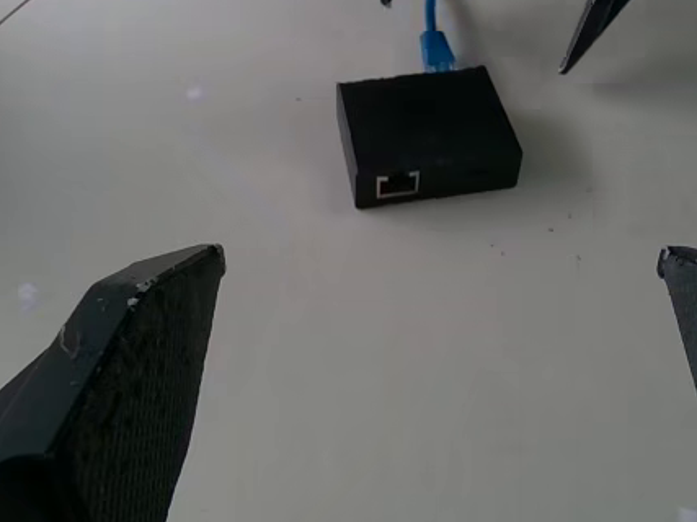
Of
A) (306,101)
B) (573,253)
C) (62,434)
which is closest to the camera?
(62,434)

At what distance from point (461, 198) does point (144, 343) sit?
0.159 m

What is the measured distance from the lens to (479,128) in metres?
0.216

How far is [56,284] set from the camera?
0.665 feet

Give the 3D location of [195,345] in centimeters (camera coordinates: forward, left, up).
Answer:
(9.2, 2.1, -1.2)

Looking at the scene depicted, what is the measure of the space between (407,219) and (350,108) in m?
0.045

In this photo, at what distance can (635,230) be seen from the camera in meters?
0.204

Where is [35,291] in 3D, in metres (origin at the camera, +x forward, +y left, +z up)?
(0.202, 0.096, -0.009)

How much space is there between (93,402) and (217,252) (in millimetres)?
44

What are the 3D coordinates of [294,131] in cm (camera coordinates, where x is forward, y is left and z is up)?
(23.9, 2.0, 4.9)

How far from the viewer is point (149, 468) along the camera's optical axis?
0.076 meters

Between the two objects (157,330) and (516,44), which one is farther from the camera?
(516,44)

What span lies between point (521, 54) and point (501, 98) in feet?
0.095

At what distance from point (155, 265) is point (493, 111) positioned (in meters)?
0.161

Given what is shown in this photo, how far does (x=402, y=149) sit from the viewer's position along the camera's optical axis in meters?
0.211

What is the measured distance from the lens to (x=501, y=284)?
194 millimetres

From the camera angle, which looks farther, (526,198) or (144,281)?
(526,198)

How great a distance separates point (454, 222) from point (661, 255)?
109mm

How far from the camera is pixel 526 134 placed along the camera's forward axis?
23.0cm

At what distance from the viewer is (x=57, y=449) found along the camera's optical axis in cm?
5.9

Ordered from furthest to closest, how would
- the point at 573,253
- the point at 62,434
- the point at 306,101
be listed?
the point at 306,101 → the point at 573,253 → the point at 62,434

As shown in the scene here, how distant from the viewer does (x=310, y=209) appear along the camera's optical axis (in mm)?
216

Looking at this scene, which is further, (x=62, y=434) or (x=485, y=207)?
(x=485, y=207)
